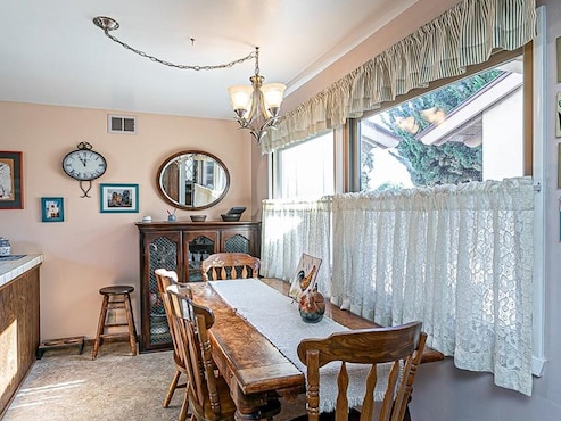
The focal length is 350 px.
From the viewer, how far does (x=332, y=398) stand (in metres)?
1.22

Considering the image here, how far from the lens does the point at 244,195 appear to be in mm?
4303

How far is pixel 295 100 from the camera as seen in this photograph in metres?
3.08

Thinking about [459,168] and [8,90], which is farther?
[8,90]

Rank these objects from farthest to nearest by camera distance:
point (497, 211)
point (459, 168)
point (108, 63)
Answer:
point (108, 63) > point (459, 168) > point (497, 211)

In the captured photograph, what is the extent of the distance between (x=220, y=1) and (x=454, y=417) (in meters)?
2.28

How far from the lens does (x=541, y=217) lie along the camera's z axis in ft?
4.27

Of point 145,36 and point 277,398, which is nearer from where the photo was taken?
point 277,398

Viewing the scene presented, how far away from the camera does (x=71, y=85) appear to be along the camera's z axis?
117 inches

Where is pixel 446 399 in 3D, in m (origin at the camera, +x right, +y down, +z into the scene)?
(0.74, 0.85, 1.64)

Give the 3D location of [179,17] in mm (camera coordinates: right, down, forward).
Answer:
(-580, -1096, 1971)

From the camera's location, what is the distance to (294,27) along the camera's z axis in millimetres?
2131

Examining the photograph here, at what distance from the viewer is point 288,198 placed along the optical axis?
320cm

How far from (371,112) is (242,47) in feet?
3.11

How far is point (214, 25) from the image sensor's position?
2.06 metres

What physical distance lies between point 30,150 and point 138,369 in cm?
242

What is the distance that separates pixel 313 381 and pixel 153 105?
334 centimetres

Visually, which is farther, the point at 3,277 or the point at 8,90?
the point at 8,90

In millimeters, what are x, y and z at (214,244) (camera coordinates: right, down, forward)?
(-699, 352, 3636)

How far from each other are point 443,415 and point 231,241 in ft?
8.18

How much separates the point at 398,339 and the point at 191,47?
2.15 m

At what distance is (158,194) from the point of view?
12.7ft

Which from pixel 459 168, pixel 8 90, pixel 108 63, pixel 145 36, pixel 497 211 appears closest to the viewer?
pixel 497 211
